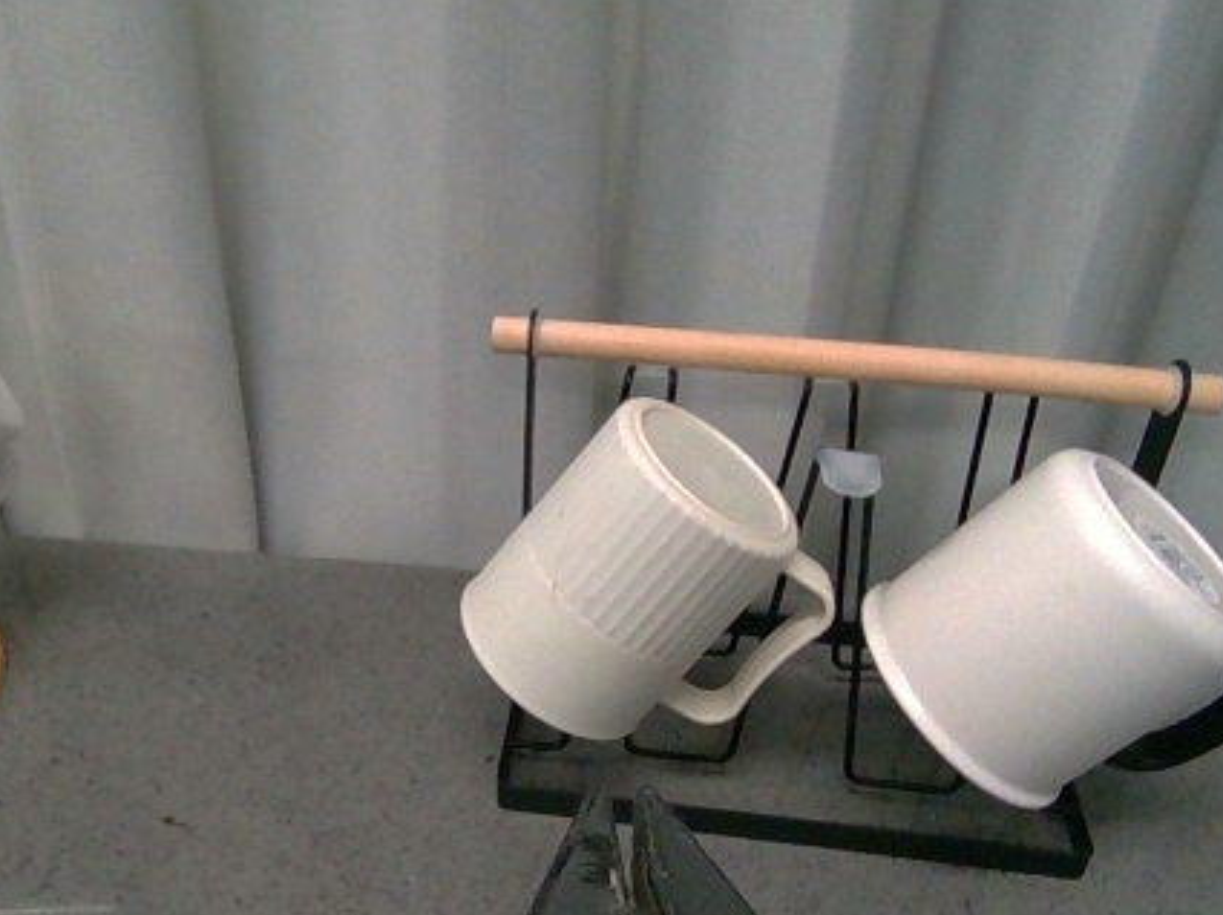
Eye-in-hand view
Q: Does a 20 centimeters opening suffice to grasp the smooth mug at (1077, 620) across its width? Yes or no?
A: yes
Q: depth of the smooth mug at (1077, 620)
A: 34.2 centimeters
